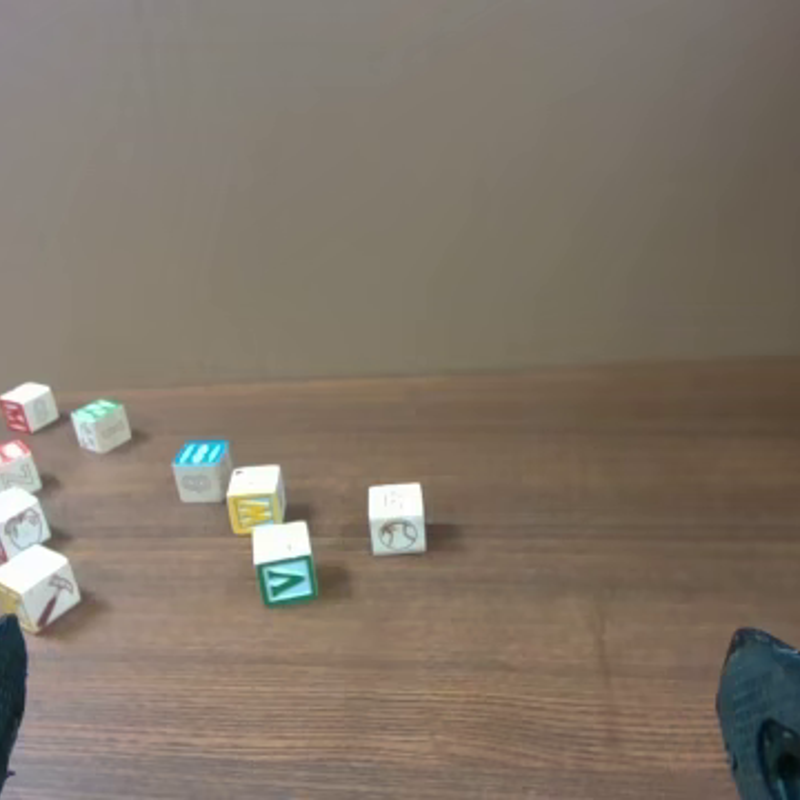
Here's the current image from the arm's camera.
Q: After giving the photo a quarter turn to the right, is the gripper below or above the green-faced cube near <283, 563>? Answer in JSON.
A: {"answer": "below"}
Q: Putting the small wooden cube near <36, 587> into the spot the green-faced cube near <283, 563> currently occupies means moving it which way in the image, left or right? Answer in JSON.
A: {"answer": "right"}
